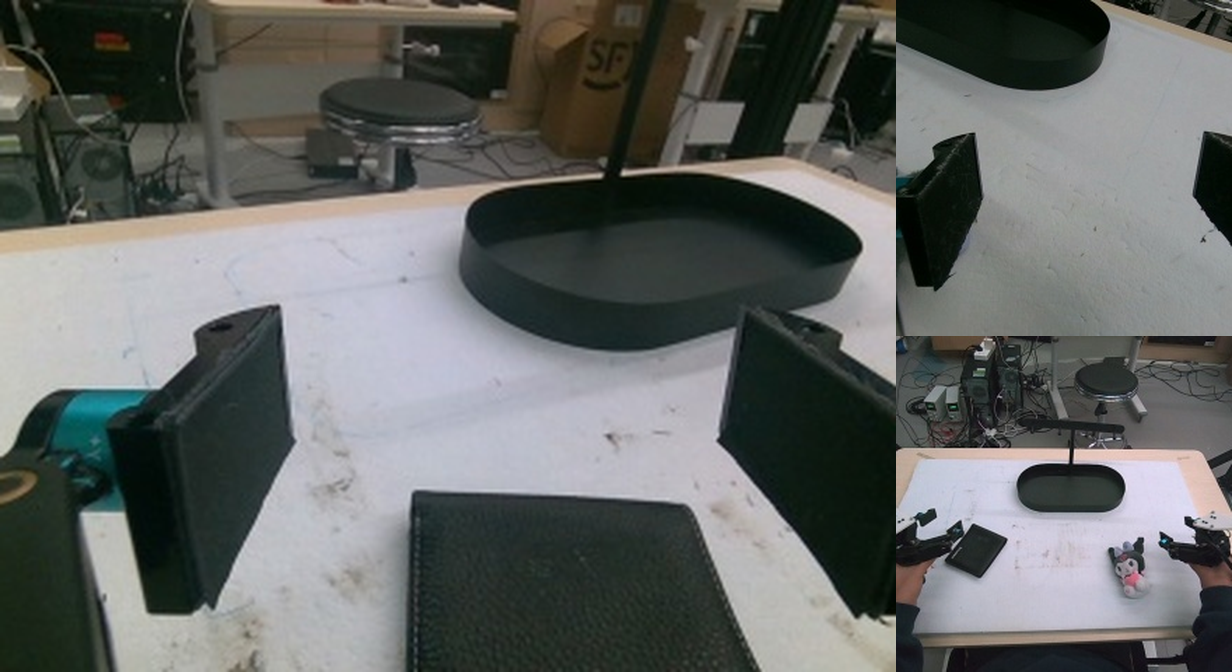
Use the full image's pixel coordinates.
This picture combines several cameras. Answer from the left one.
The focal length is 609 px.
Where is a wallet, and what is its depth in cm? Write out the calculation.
Pixel: (575, 586)
Edge pixels: (409, 581), (720, 581)
Size in pixels = 720 - 409 = 311 px
Physical size ≈ 9.9 cm
Depth = focal length × physical size / size in pixels = 609 × 9.9 / 311 = 19.4 cm
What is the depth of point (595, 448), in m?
0.254
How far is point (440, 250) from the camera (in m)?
0.392
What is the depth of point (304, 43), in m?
1.816
